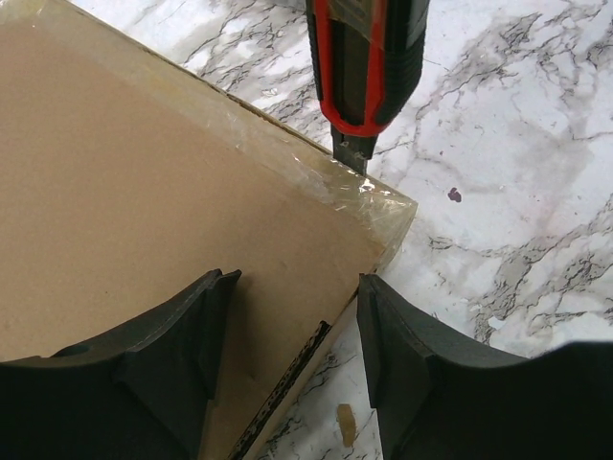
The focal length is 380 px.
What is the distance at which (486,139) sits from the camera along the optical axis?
239 millimetres

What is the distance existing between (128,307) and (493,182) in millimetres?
210

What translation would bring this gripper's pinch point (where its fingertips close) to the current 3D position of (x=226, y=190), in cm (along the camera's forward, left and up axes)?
(1.6, 3.0, 3.8)

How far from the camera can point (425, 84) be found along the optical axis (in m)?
0.257

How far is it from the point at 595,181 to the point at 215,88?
0.228 meters

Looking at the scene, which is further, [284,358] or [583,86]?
[583,86]

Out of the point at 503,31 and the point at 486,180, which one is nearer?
the point at 486,180

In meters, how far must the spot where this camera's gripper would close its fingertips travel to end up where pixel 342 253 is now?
0.023

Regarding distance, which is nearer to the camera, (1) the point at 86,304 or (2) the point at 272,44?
(1) the point at 86,304

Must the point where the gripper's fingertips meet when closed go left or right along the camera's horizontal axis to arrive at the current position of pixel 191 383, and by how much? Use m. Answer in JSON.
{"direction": "left", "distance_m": 0.025}

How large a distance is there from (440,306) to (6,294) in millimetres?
202

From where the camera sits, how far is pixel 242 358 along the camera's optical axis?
5.52 inches

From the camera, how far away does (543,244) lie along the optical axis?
0.213 metres

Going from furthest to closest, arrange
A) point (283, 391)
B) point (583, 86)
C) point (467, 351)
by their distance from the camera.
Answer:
point (583, 86), point (283, 391), point (467, 351)

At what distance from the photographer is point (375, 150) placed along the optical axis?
0.239 m

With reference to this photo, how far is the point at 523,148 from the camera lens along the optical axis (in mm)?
236

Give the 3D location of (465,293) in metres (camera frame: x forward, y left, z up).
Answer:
(0.205, -0.085, -0.032)

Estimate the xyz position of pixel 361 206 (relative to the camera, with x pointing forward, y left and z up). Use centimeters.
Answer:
(15.9, -2.2, 1.2)

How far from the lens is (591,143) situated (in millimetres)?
235

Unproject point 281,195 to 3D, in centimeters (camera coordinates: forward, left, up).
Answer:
(16.3, 1.2, 1.7)

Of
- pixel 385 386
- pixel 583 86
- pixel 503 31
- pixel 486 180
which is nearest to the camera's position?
pixel 385 386

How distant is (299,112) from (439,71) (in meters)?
0.103

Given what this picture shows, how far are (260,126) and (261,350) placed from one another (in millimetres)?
100

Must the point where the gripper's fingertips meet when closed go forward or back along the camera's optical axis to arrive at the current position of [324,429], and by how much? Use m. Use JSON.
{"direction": "forward", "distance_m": 0.034}

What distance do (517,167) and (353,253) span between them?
145 mm

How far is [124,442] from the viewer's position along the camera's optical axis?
6.8cm

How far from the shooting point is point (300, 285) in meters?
0.149
